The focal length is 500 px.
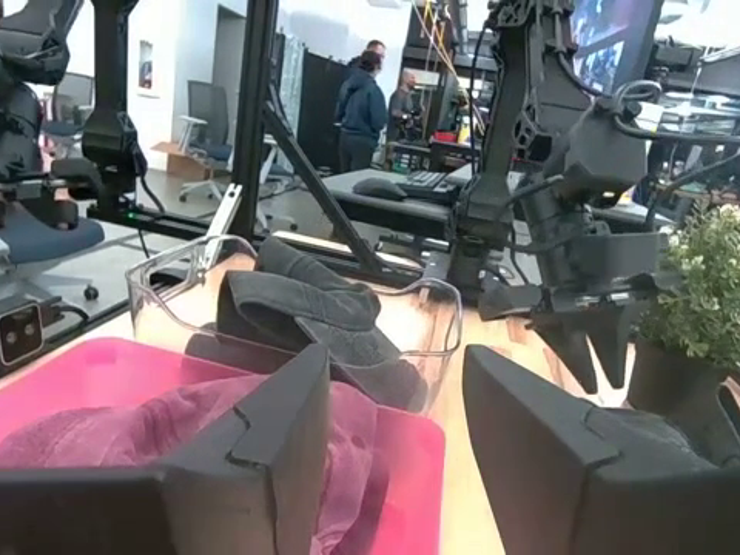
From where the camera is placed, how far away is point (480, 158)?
2.362 feet

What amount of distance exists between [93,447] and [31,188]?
467mm

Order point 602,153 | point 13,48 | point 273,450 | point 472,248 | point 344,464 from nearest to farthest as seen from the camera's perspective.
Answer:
point 273,450, point 344,464, point 602,153, point 13,48, point 472,248

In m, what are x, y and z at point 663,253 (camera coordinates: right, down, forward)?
(0.266, -0.022, 0.459)

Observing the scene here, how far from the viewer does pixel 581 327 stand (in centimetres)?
44.4

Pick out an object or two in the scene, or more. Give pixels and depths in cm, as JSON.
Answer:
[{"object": "maroon hat", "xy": [174, 424], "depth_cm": 27.3}, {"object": "plant", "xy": [736, 293], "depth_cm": 43.9}]

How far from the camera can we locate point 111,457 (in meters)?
0.247

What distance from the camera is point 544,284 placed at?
447 mm

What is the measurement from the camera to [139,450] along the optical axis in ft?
0.835

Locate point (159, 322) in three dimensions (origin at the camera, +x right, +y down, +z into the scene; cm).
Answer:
(-22.8, 4.9, 53.1)

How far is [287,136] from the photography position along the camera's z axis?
29.80 inches

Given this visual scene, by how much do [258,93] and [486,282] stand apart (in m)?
0.443

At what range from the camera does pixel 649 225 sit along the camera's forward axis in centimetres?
99.4

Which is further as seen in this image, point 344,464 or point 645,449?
point 344,464

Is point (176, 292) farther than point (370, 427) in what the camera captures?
Yes

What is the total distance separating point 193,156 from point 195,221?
4732 mm

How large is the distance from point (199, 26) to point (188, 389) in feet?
18.436

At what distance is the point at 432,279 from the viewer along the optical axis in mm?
766
